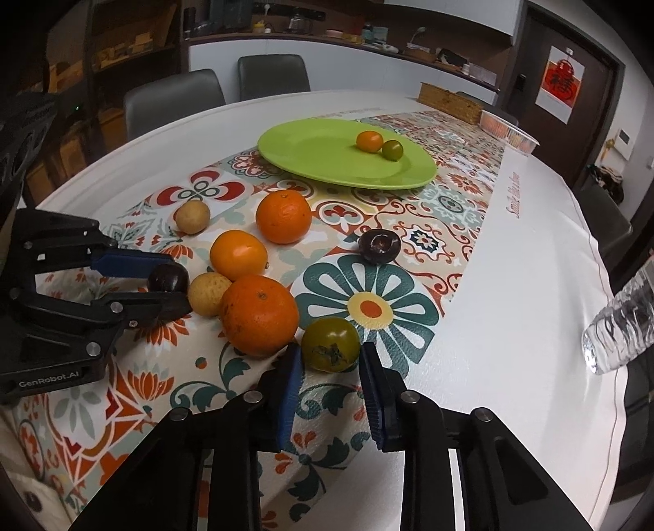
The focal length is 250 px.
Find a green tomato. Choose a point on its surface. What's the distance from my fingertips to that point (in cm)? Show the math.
Where the fingertips would meet: at (333, 350), depth ~ 12.9 cm
Green tomato: at (330, 343), depth ~ 11.0 cm
Ahead = object depth - fingertip depth = 11.0 - 12.9 = -1.9 cm
Right of the fingertips ~ -0.1 cm
Down from the fingertips ~ -0.9 cm
Straight-line distance = sqrt(ahead**2 + right**2 + down**2) = sqrt((-1.9)**2 + (-0.1)**2 + (-0.9)**2) = 2.1 cm
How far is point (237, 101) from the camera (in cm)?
85.0
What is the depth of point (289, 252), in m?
0.176
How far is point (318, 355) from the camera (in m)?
0.112
